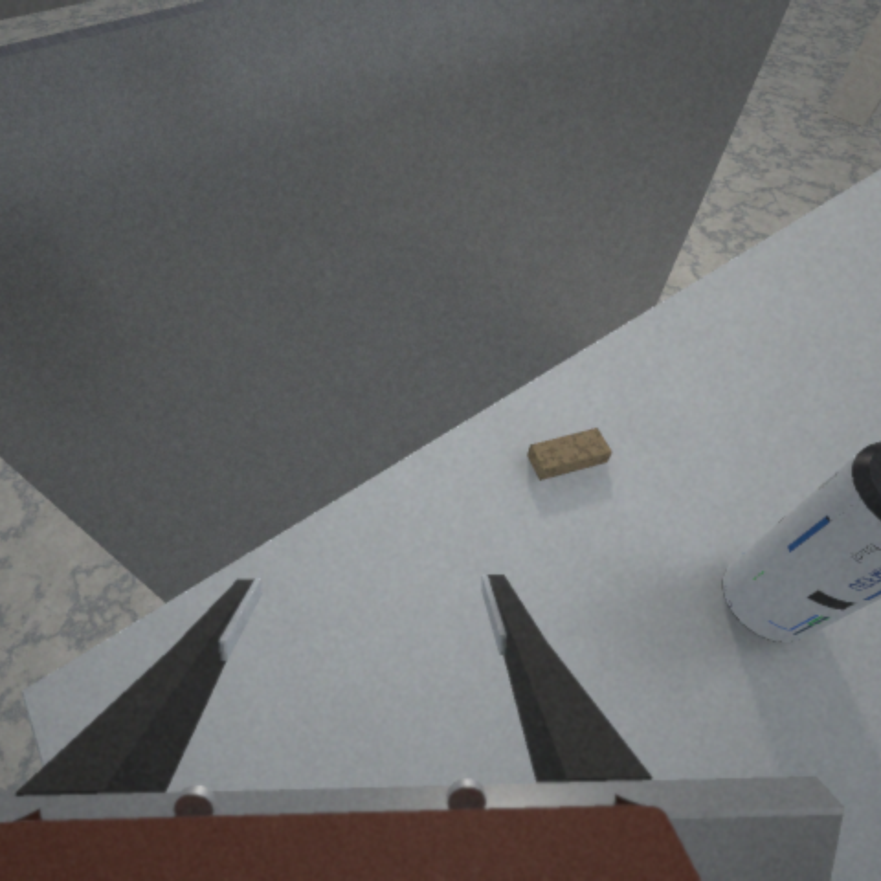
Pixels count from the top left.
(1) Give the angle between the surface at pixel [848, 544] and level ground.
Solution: 90°.
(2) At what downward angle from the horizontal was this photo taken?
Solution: 54°.
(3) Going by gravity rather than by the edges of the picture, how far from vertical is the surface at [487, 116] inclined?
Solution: 0°.
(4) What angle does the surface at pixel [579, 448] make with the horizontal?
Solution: 1°.
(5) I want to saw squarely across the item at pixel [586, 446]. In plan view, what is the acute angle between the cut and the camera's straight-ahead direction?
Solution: 18°.
